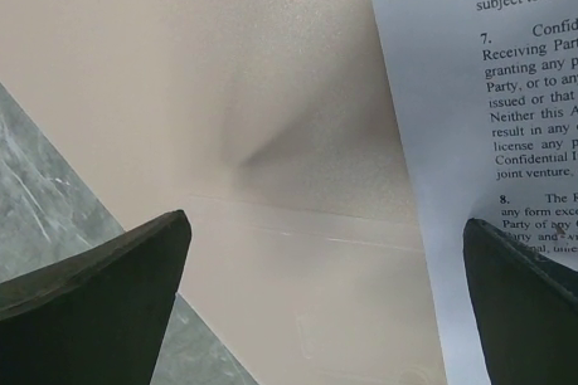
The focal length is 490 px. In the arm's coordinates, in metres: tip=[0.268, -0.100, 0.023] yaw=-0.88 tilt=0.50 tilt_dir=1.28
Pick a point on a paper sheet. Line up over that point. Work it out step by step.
Paper sheet: at (562, 1)
Spot straight below the gripper: (338, 203)
Error right in the image ≈ 0.056 m
Error up in the image ≈ 0.066 m
Image right, in the arm's axes = (cos(yaw), sin(yaw)) = (cos(-0.88), sin(-0.88)) = (0.637, -0.771)
Image up, in the arm's axes = (-sin(yaw), cos(yaw)) = (0.771, 0.637)
Move = error right · image right + error up · image up = 0.056 · (0.637, -0.771) + 0.066 · (0.771, 0.637) = (0.087, -0.001) m
Goal = tip + move = (0.268, -0.100) + (0.087, -0.001) = (0.355, -0.101) m
Distance to move = √(0.087² + (-0.001)²) = 0.087 m
Lined up already (within 0.02 m)? 0.087 ≥ 0.02, so no
